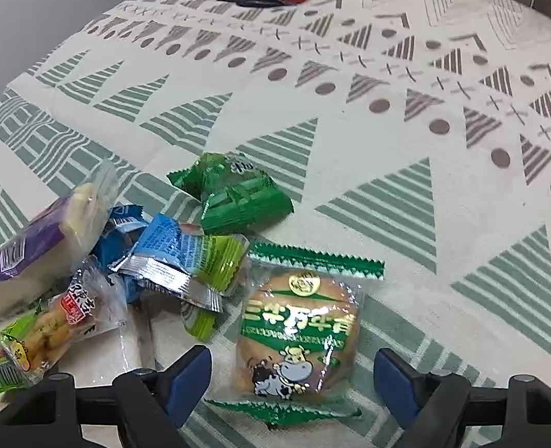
How distant is the surface at x=443, y=288 from the surface at x=347, y=247?
5 centimetres.
How distant is the surface at x=95, y=115 from the surface at x=452, y=251?
31 centimetres.
How distant is the surface at x=460, y=330 from the surface at x=209, y=113?
23 centimetres.
is the surface at x=460, y=330 nearer to camera compared to the surface at x=209, y=113
Write 1 for yes and 0 for no.
1
In this picture, how far from the camera is the surface at x=95, y=115?
32 centimetres.
